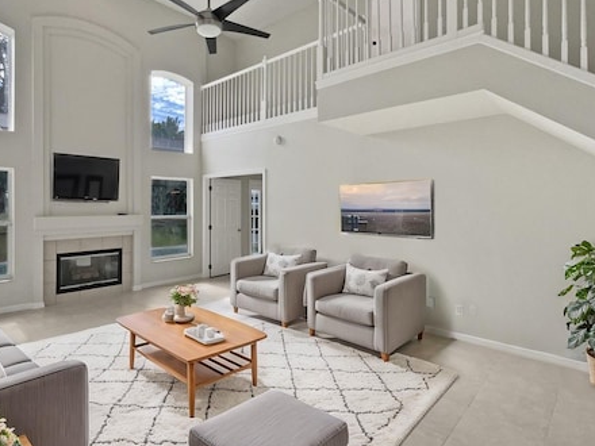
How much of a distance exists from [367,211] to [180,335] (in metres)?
2.84

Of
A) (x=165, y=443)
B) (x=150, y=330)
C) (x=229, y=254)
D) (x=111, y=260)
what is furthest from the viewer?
(x=229, y=254)

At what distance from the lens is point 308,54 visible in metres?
5.99

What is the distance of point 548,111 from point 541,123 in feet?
1.49

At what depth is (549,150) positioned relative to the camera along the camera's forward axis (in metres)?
3.76

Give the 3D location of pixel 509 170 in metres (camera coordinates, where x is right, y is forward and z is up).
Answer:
(2.10, 3.99, 0.54)

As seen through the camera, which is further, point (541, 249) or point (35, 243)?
point (35, 243)

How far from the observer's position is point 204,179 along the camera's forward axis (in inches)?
283

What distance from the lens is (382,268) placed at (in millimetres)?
4510

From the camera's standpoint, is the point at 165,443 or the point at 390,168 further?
the point at 390,168

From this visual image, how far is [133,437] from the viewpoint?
7.88 ft

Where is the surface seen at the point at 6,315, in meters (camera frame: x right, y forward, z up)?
(-3.82, 4.67, -1.21)

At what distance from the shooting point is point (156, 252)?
661 cm

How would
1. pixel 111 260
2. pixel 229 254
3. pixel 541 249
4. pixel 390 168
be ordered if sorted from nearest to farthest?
pixel 541 249 → pixel 390 168 → pixel 111 260 → pixel 229 254

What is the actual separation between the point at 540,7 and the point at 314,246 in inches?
144

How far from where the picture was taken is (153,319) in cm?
351

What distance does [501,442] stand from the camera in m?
2.59

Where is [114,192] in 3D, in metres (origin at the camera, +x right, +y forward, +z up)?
(-3.00, 5.86, 0.50)

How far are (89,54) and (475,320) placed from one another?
6386 mm

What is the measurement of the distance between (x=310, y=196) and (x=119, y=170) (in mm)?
3186

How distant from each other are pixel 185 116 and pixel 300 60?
2.62 meters

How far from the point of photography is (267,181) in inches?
239
